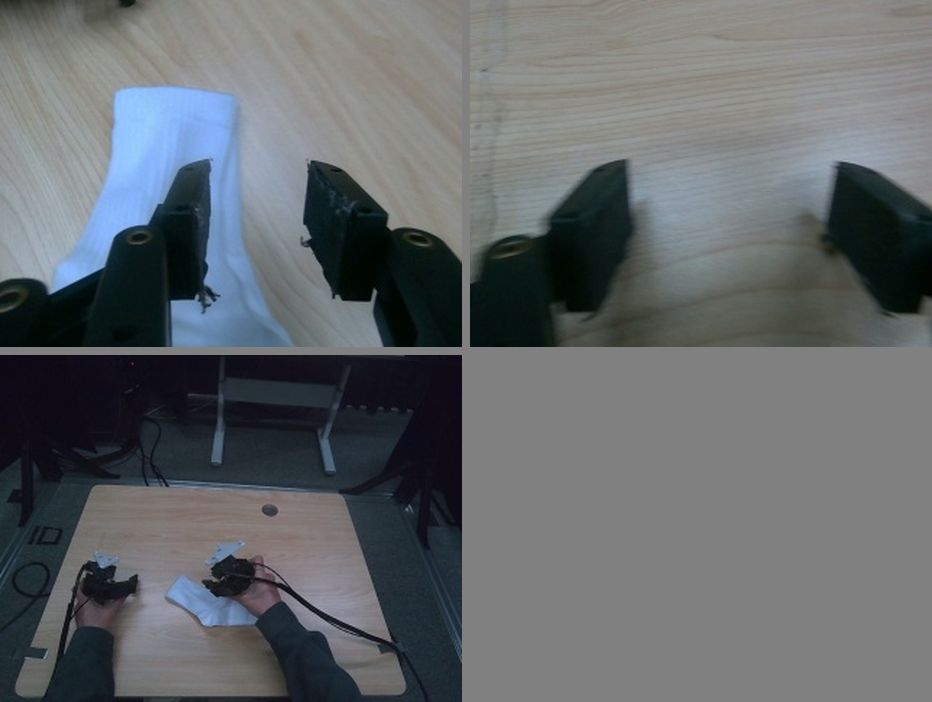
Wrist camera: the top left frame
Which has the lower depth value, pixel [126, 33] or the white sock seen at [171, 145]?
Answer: the white sock seen at [171, 145]
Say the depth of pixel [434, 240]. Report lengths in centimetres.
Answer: 6.9cm
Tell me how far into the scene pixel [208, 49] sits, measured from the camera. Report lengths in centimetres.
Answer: 22.0cm
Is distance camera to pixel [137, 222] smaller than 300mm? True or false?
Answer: true
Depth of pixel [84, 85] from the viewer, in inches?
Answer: 7.8in
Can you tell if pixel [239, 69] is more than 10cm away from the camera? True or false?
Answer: true
